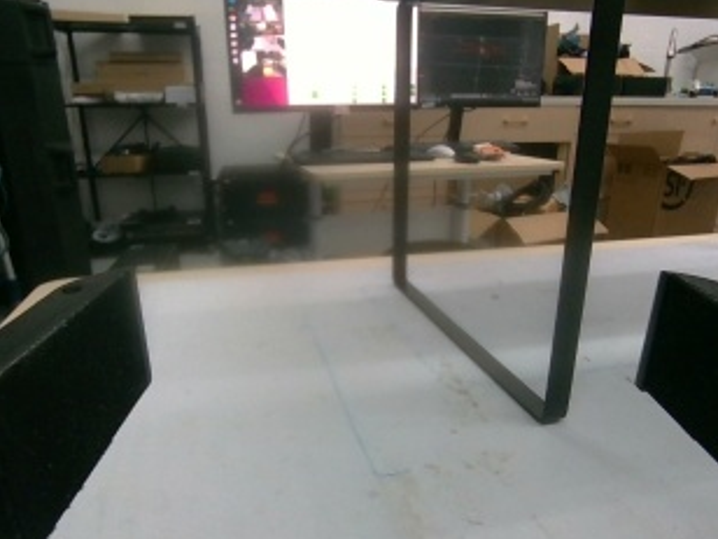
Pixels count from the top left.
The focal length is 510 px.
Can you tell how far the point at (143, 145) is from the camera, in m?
That's 2.888 metres.
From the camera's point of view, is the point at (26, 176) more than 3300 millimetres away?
no
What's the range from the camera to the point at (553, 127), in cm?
It's about 272.5 centimetres away.
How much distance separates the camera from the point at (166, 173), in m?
The camera is 2.784 metres from the point at (166, 173).
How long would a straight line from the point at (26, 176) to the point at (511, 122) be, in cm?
~225.0 centimetres
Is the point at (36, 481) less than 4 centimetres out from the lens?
no
